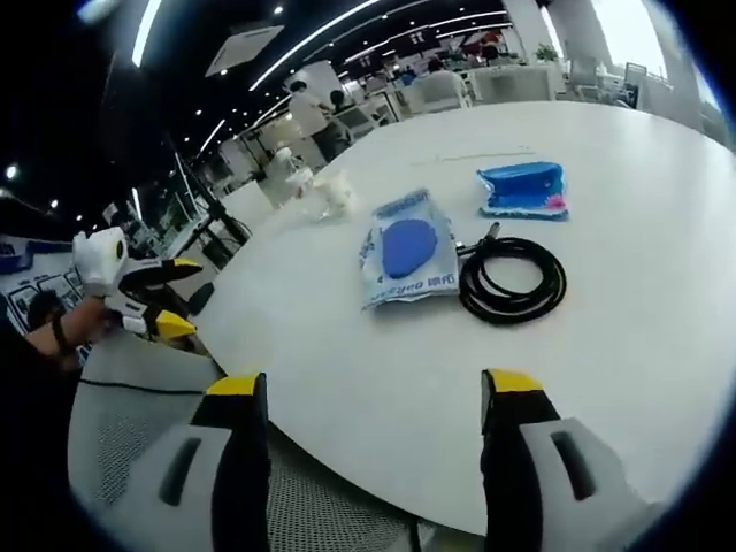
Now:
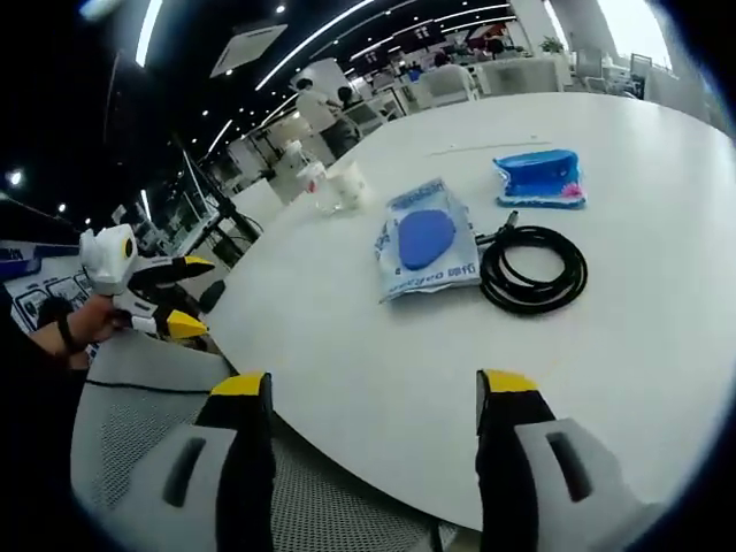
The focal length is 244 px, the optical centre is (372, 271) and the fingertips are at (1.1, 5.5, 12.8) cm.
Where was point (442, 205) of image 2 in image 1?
[425, 215]
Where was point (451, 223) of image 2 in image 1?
[433, 233]
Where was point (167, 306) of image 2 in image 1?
[156, 306]
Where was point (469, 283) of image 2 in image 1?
[448, 293]
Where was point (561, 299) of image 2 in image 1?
[540, 309]
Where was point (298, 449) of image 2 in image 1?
[287, 451]
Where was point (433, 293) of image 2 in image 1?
[413, 302]
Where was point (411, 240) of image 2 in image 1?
[394, 249]
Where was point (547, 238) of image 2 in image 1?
[528, 249]
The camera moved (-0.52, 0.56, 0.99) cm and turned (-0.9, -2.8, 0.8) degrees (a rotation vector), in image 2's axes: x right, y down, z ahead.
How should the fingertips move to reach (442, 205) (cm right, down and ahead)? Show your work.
Match in image 1: (425, 215)
Lens distortion: small
With the camera's turn undone = (425, 215) rotated by (0.9, 2.8, -0.8) degrees = (437, 209)
Parallax in x = 437 - 442 = -5 px, too small to triangulate
Depth ~ 32.3 cm
Right of the camera ~ 9.7 cm
Down from the camera ~ -9.3 cm
Offset = (right, down, depth) - fingertips = (9.7, -9.3, 32.3) - (1.1, 5.5, 12.8) = (8.6, -14.8, 19.5) cm
Between the fingers? no
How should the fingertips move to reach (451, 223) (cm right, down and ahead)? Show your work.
Match in image 1: (433, 233)
Lens distortion: small
With the camera's turn undone = (433, 233) rotated by (0.9, 2.8, -0.8) degrees = (445, 228)
Parallax in x = 445 - 451 = -6 px, too small to triangulate
Depth ~ 28.7 cm
Right of the camera ~ 9.8 cm
Down from the camera ~ -5.9 cm
Offset = (right, down, depth) - fingertips = (9.8, -5.9, 28.7) - (1.1, 5.5, 12.8) = (8.7, -11.4, 15.9) cm
Between the fingers? no
